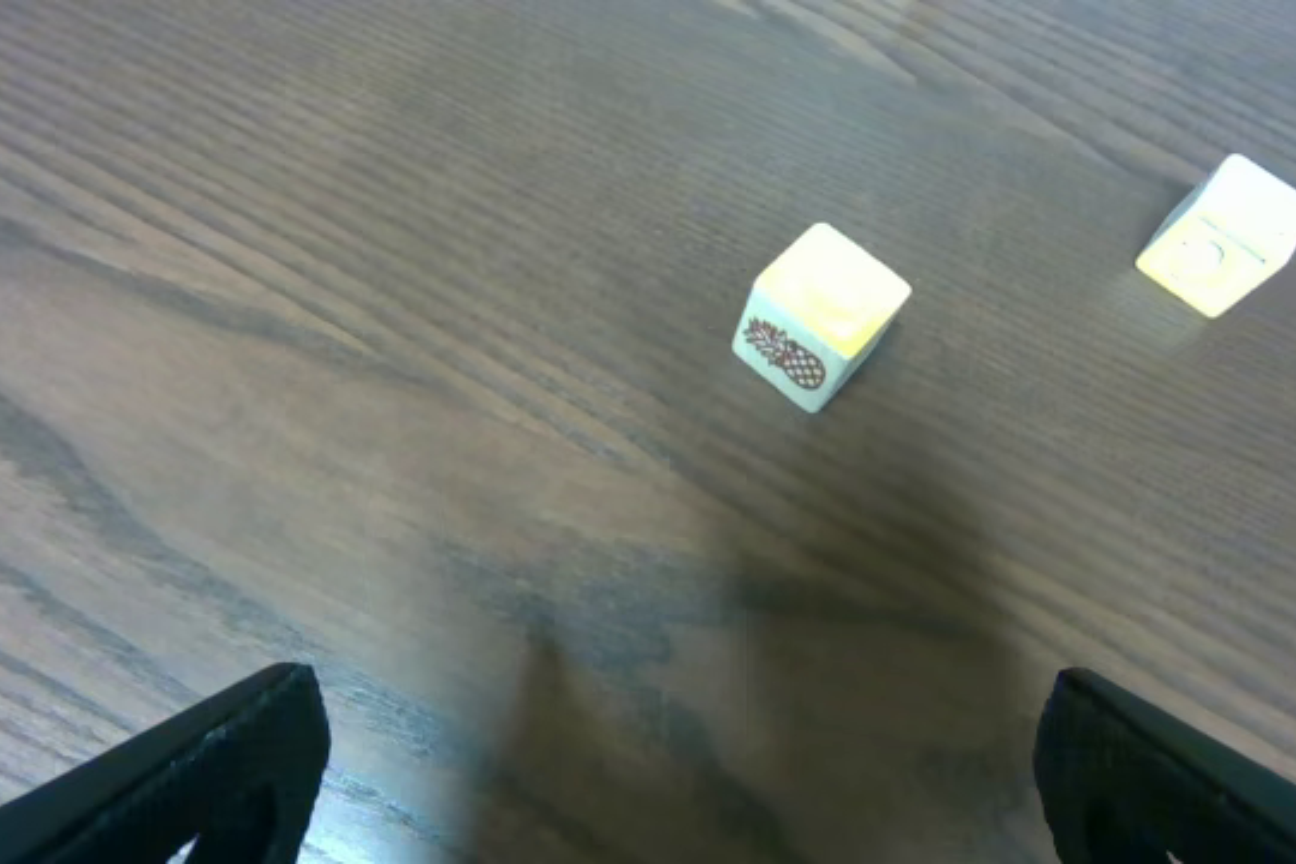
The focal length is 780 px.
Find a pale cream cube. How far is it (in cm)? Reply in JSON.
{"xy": [1227, 234], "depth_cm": 21.9}
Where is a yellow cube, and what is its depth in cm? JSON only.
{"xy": [822, 313], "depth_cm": 18.2}
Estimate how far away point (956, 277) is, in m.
0.23
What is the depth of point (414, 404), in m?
0.19
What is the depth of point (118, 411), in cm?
18.1
